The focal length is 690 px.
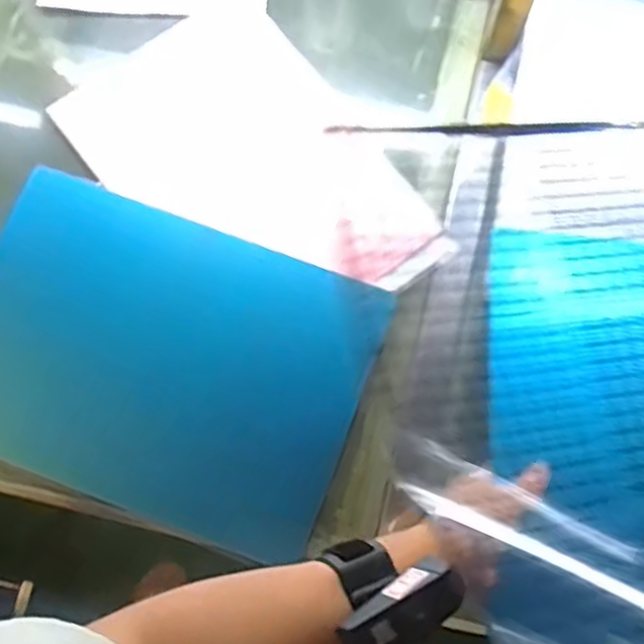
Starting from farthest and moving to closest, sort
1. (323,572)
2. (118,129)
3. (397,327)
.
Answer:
(118,129) → (397,327) → (323,572)

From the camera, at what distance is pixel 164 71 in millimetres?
660

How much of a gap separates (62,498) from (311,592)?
0.929 feet

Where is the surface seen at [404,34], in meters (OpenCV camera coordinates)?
(0.081, -0.274, 0.682)

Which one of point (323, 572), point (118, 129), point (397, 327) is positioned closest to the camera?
point (323, 572)

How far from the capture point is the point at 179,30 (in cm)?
67.2

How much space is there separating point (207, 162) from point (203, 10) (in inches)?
6.15

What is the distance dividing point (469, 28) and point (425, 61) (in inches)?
2.23

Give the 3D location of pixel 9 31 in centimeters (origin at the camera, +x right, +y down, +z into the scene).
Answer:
(-30.0, -27.7, 68.9)

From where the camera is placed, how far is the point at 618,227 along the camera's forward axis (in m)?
0.641

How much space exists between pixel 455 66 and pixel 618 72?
15.0 centimetres

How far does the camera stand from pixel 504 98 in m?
0.633

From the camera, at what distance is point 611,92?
64.6 cm

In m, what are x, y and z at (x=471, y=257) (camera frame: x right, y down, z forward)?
(0.132, -0.055, 0.608)

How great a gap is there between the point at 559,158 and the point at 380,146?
0.168 metres

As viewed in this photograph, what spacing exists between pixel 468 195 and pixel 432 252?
0.229 feet

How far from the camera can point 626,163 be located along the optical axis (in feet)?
2.103

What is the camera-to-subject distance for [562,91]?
642mm

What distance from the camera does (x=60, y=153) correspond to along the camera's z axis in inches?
25.27

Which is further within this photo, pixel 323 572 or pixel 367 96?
pixel 367 96

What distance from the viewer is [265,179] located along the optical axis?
2.124 feet

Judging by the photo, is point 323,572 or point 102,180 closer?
point 323,572
